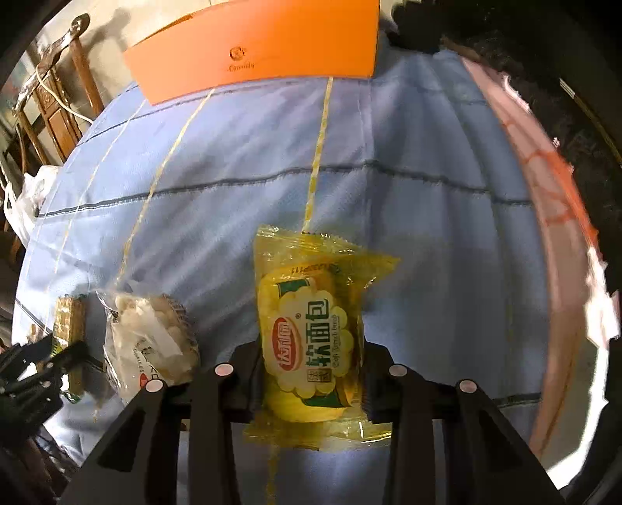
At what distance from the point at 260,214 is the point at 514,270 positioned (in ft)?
0.70

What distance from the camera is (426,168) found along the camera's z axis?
0.583 ft

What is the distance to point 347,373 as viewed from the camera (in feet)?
0.27

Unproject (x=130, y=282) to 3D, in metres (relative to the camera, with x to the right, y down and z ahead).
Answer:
(-0.160, 0.016, 0.169)

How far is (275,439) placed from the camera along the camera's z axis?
0.09 m

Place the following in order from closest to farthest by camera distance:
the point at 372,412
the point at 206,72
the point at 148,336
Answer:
1. the point at 372,412
2. the point at 148,336
3. the point at 206,72

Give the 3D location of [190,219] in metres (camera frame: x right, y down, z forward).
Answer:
(-0.100, -0.037, 0.180)

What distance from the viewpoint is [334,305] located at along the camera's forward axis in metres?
0.09

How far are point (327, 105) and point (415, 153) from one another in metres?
0.10

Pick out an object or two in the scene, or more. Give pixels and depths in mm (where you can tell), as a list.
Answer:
- orange card [257, 47]
- yellow soft bread packet [311, 334]: 85 mm
- cracker pack [68, 323]

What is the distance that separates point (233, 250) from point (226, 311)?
4.4 cm

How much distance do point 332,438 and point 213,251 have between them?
0.14 m

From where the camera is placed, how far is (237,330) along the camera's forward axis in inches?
5.91

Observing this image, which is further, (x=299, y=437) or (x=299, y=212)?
(x=299, y=212)

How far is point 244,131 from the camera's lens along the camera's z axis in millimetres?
209

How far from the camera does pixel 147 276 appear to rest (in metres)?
0.17

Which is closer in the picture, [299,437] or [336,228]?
[299,437]

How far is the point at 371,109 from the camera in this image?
0.666 ft
